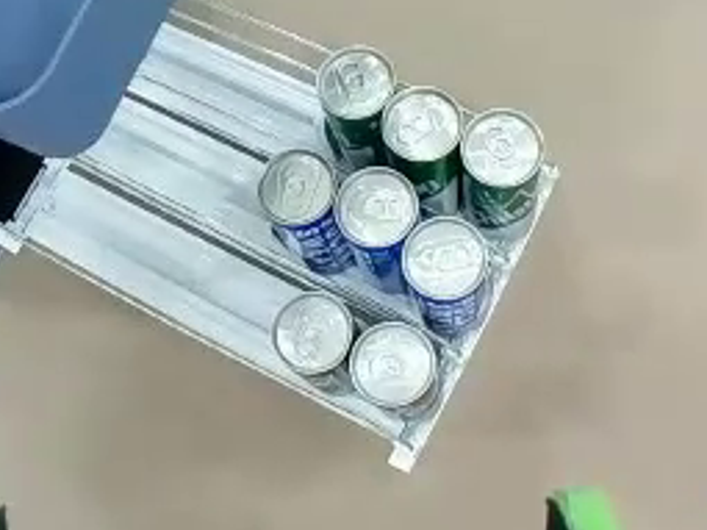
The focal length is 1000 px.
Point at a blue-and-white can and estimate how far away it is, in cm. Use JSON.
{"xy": [447, 265], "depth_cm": 58.7}
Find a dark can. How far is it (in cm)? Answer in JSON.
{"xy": [422, 120], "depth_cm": 61.9}
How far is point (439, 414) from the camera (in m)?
0.697
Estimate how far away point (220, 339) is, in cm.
74.2
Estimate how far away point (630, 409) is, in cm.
67.5
